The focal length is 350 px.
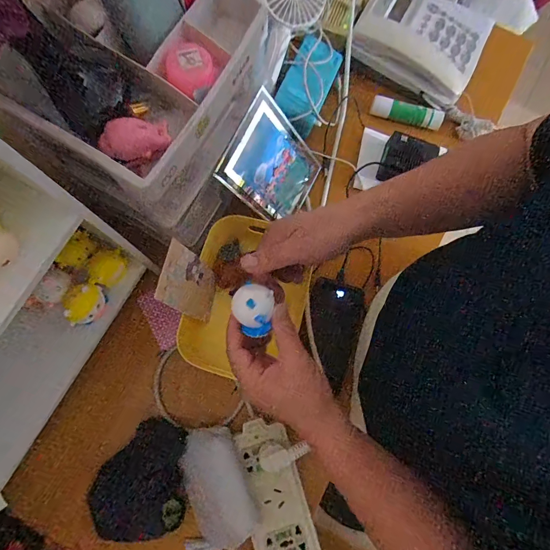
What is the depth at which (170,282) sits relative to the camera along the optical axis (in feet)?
1.322

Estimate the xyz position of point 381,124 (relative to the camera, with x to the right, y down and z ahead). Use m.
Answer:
(0.176, -0.251, 0.585)

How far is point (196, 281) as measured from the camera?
1.500 feet

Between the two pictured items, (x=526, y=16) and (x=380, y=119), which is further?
(x=526, y=16)

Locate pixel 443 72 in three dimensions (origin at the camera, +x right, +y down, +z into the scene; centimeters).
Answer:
(27.1, -32.4, 56.4)

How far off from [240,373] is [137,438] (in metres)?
0.244

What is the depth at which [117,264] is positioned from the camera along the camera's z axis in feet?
1.431

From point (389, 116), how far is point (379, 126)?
22mm

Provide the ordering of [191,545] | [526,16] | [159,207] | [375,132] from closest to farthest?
[159,207] → [191,545] → [375,132] → [526,16]

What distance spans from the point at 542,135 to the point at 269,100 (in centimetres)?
29.3

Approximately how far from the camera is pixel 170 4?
12.78 inches

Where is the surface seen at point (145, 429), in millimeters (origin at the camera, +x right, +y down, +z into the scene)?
(-171, 203, 464)

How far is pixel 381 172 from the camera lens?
54.2 centimetres

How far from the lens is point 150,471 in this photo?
1.476ft

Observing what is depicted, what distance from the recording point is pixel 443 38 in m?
0.578

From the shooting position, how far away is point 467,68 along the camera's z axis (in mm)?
587

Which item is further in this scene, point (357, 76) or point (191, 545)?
point (357, 76)

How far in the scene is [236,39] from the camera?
393 millimetres

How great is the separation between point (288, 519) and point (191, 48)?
52.8 centimetres

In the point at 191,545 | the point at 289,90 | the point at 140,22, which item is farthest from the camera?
the point at 289,90

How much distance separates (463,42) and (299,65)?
30.2cm

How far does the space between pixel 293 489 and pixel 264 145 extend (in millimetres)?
439
